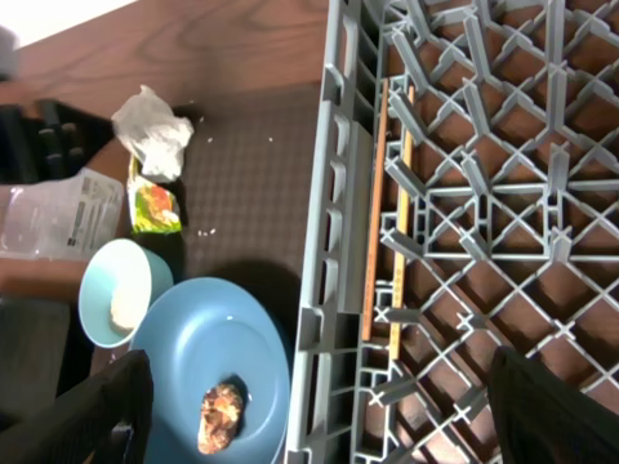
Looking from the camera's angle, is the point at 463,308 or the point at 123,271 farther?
the point at 123,271

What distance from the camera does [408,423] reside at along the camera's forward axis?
13.31 inches

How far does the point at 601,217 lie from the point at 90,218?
0.540m

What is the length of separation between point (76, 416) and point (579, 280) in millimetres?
325

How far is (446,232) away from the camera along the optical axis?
0.345 meters

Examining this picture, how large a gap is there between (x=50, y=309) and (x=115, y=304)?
15.9cm

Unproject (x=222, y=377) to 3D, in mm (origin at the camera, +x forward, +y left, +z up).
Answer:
(431, 88, -148)

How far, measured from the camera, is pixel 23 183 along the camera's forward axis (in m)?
0.345

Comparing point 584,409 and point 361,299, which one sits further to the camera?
point 361,299

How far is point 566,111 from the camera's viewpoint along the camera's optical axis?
1.033ft

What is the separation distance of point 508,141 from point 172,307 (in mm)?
358

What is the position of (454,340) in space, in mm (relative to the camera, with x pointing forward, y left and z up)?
(330, -116, -87)

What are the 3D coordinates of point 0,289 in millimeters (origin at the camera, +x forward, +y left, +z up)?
(678, 491, -91)

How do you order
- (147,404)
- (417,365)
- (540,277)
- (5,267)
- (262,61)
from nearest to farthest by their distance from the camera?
(147,404) < (540,277) < (417,365) < (262,61) < (5,267)

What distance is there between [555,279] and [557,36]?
0.576 ft

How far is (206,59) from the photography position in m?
0.557

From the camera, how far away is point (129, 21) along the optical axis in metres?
0.668

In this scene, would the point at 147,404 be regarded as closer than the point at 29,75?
Yes

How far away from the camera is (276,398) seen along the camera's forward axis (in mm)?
395

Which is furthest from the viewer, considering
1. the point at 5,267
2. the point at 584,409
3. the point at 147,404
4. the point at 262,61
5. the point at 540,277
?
the point at 5,267

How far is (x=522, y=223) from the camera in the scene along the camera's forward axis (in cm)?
31.1

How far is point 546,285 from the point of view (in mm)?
306

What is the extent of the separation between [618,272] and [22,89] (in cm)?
96.1
